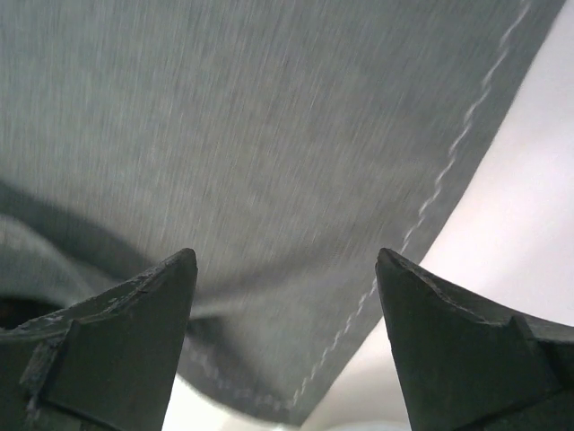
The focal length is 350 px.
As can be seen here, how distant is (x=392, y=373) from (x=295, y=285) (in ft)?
0.411

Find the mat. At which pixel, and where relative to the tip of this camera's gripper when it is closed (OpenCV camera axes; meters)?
[270, 135], offset (-0.011, -0.071, 0.089)

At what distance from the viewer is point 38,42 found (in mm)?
228

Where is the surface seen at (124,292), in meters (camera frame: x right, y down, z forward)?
(-0.046, 0.021, 0.096)

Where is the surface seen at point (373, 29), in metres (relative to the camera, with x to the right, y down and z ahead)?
(0.050, -0.111, 0.208)

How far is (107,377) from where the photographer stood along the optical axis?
75mm

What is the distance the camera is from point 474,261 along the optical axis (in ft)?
0.863

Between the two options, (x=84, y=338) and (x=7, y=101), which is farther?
(x=7, y=101)

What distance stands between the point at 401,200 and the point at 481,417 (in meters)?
0.187

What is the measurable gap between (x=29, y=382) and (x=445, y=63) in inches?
9.43

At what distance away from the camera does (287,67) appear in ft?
0.725

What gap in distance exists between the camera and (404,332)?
4.48 inches

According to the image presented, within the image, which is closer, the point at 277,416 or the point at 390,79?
the point at 390,79

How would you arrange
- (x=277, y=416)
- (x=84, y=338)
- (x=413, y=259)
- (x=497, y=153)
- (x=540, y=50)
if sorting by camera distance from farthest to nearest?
1. (x=277, y=416)
2. (x=413, y=259)
3. (x=497, y=153)
4. (x=540, y=50)
5. (x=84, y=338)

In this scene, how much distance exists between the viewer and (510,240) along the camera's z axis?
0.254 meters

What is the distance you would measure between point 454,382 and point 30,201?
0.318 metres

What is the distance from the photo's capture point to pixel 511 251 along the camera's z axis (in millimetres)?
257

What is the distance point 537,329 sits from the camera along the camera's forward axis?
0.220ft
